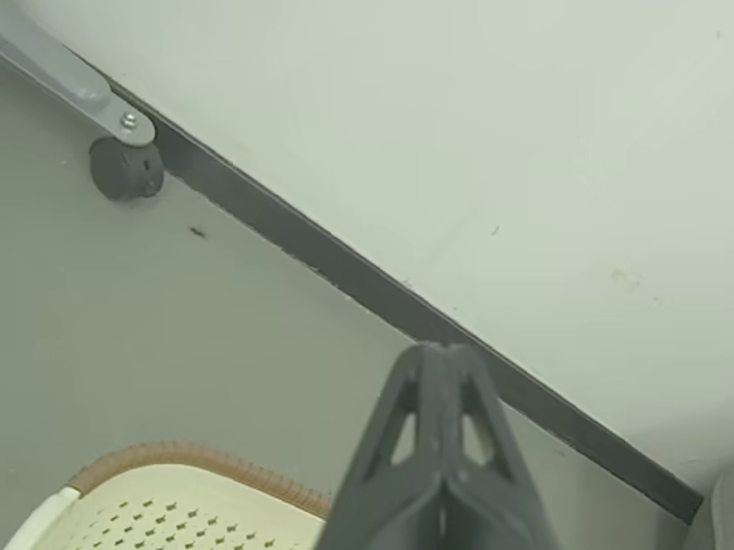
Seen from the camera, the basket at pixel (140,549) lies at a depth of 18.9 inches.
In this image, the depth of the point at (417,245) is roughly 29.9 inches.
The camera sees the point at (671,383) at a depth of 30.3 inches.
